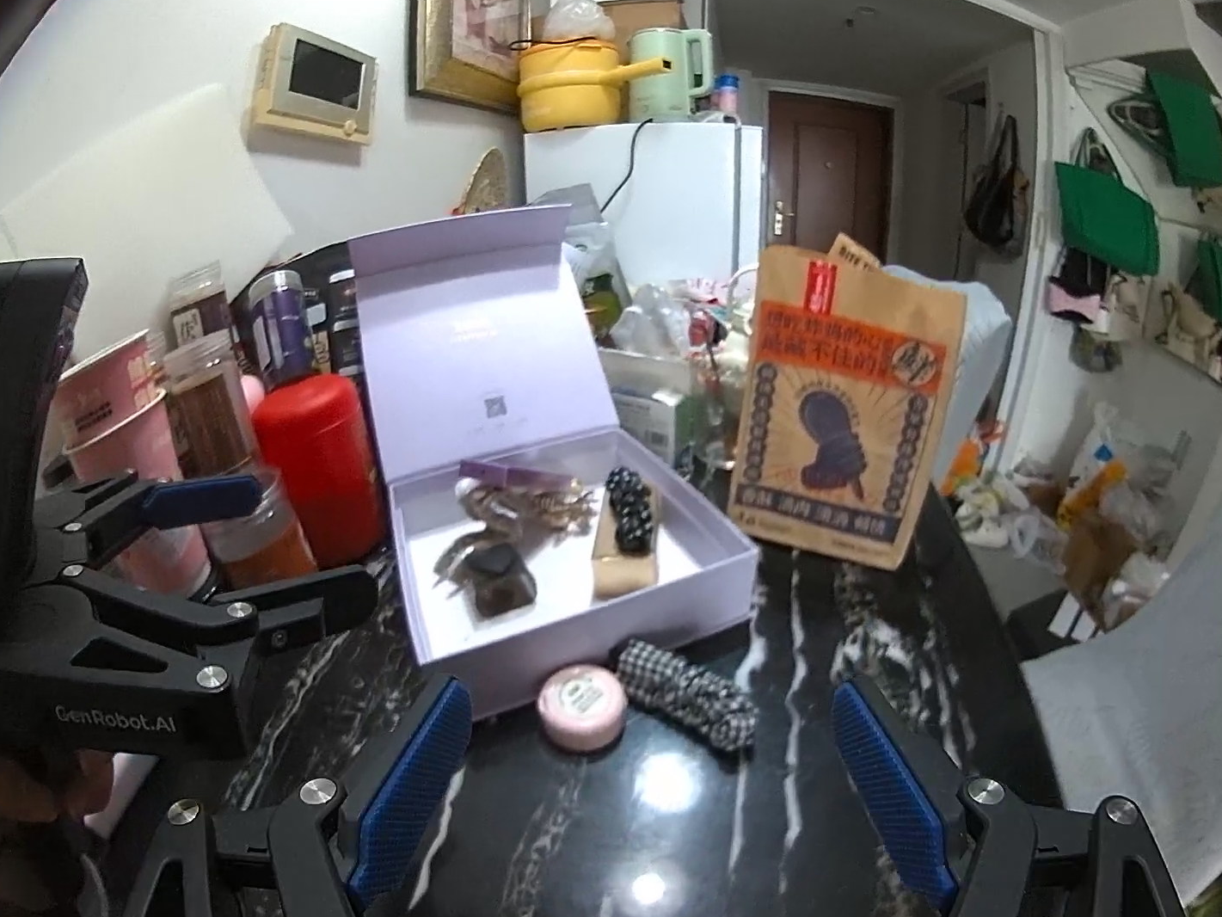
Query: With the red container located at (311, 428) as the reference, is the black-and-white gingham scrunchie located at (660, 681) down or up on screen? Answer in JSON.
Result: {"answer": "down"}
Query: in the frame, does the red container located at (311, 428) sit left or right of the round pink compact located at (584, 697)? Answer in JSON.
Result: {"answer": "left"}
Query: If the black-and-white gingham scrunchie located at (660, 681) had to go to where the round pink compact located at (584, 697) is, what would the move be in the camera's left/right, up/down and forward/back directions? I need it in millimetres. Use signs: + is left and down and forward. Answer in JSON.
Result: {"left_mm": 44, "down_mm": 7, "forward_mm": -9}
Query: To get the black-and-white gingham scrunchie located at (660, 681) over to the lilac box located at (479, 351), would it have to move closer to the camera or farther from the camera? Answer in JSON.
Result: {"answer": "farther"}
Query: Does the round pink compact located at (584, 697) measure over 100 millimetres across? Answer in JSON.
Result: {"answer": false}
